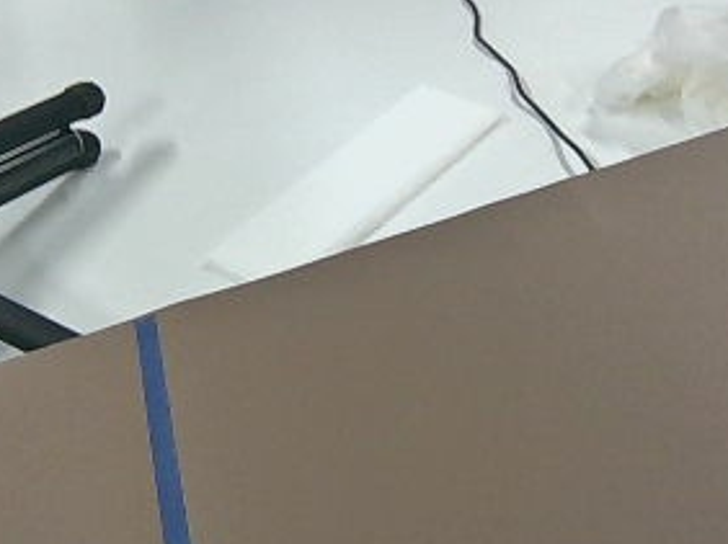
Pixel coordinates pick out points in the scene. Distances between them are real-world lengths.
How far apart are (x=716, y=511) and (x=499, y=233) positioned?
0.17 meters

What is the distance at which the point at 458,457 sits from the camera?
46.0 cm

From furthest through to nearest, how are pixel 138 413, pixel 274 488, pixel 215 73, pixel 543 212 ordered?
1. pixel 215 73
2. pixel 543 212
3. pixel 138 413
4. pixel 274 488

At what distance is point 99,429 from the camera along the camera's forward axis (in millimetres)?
511

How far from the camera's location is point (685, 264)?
50.9cm

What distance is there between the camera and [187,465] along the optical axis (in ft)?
1.59

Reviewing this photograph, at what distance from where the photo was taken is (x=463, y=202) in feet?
2.44

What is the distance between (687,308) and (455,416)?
106mm

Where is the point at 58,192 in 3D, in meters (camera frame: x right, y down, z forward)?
(-0.216, -0.057, 0.846)

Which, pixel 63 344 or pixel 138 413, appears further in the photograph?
pixel 63 344

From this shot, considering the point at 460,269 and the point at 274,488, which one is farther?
the point at 460,269

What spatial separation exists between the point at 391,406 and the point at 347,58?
0.47 m

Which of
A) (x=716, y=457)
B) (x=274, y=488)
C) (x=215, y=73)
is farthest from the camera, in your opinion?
(x=215, y=73)

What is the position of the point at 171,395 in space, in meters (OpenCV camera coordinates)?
(-0.082, 0.053, 0.517)

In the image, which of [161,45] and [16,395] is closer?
[16,395]

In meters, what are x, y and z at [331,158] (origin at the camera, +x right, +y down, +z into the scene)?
(-0.022, -0.077, 0.804)

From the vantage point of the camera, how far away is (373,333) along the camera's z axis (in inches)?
20.42

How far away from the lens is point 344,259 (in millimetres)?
558

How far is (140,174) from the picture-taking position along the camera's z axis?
2.765 ft

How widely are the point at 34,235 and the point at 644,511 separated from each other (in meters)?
0.51

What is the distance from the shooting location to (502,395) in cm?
47.8

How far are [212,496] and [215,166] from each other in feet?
1.31

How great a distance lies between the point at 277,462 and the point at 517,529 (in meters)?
0.10
